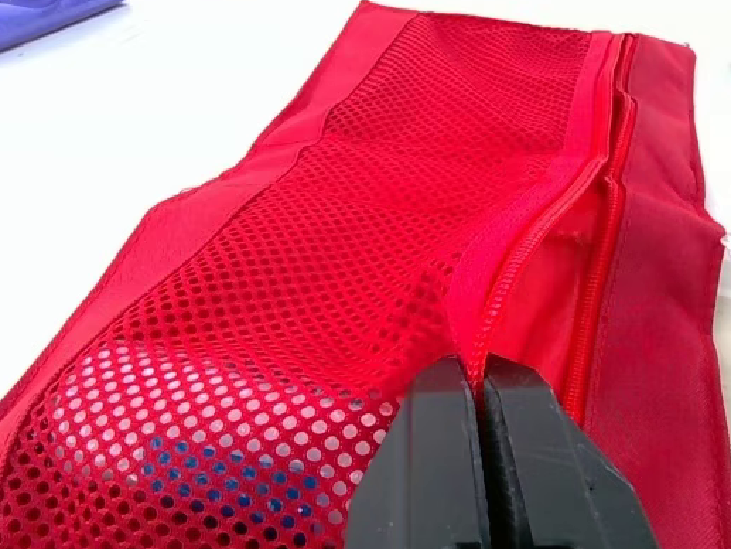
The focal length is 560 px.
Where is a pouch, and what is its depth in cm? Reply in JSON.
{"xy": [318, 262], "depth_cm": 15.0}
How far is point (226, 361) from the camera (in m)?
0.12
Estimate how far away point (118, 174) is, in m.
0.23
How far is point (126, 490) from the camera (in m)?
0.10
